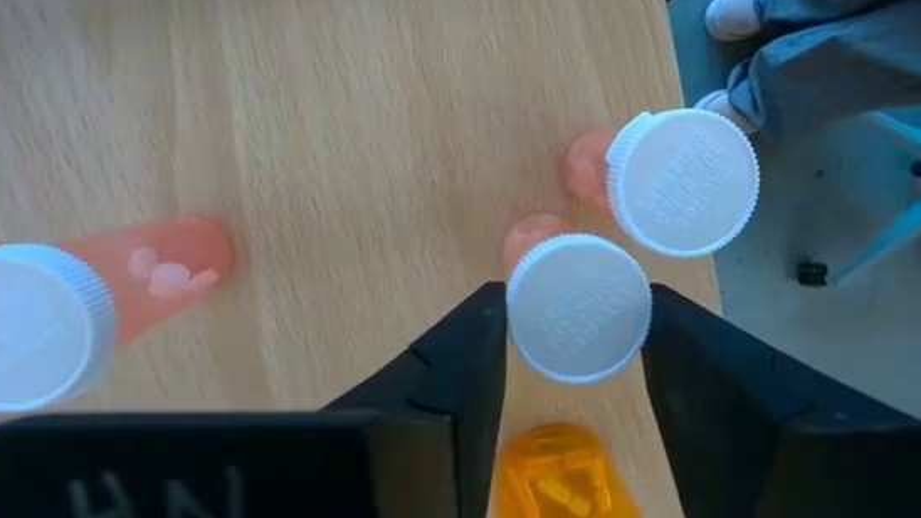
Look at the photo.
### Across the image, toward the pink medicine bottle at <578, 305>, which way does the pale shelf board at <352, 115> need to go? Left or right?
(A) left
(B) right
B

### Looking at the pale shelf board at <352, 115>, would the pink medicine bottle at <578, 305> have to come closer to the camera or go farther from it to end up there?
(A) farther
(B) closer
A

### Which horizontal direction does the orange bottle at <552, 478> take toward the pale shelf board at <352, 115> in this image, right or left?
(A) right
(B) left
B

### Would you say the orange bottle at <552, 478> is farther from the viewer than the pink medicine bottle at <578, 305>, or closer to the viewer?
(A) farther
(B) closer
A

